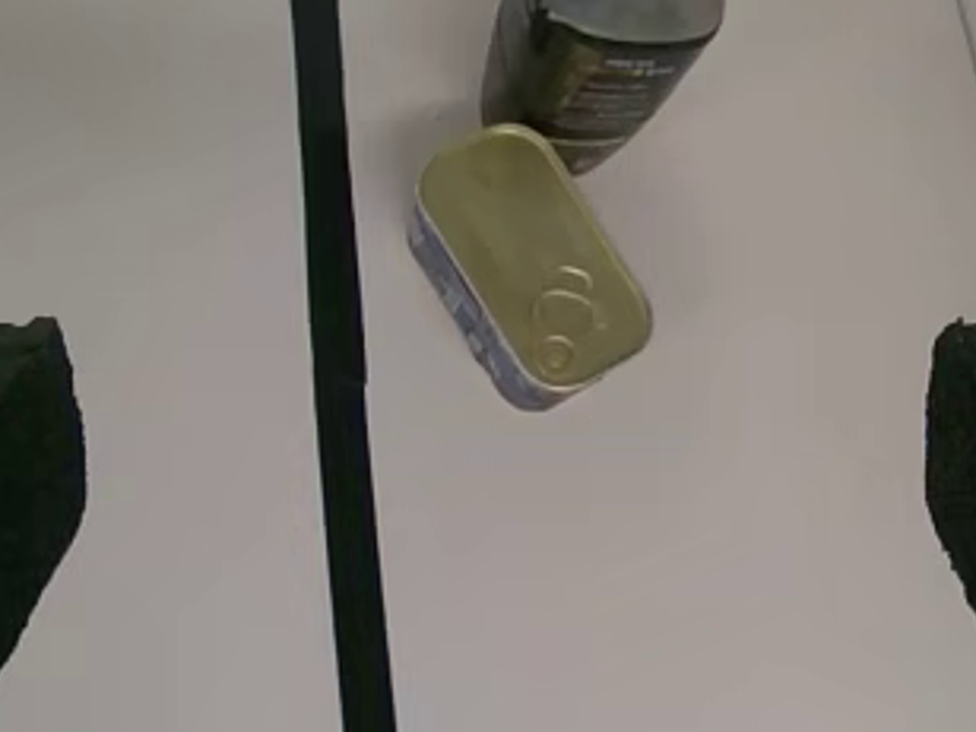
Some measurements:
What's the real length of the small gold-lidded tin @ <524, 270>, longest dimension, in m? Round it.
~0.10 m.
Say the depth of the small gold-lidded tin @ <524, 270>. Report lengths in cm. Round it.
~45 cm.
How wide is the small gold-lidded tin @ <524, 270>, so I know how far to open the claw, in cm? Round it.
~6 cm.
